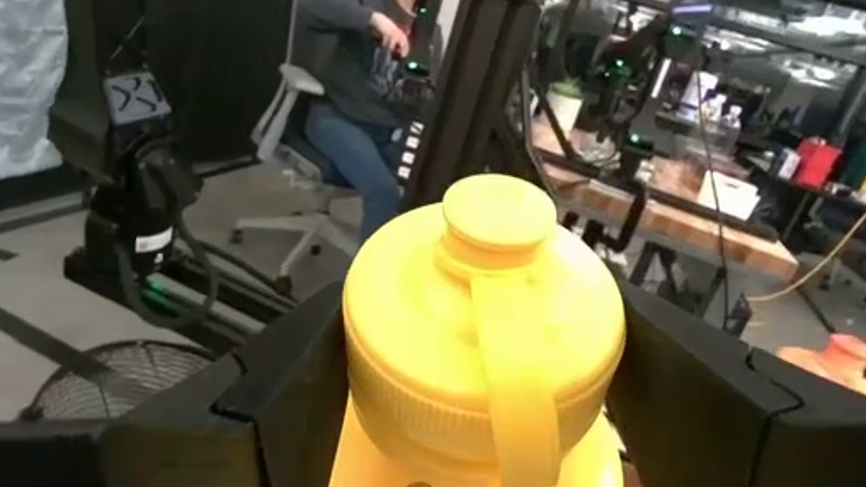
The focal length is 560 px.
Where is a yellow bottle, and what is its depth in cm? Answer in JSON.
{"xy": [482, 307], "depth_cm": 8.1}
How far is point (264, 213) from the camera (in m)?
2.678
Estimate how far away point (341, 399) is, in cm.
9.3
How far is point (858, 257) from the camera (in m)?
3.923
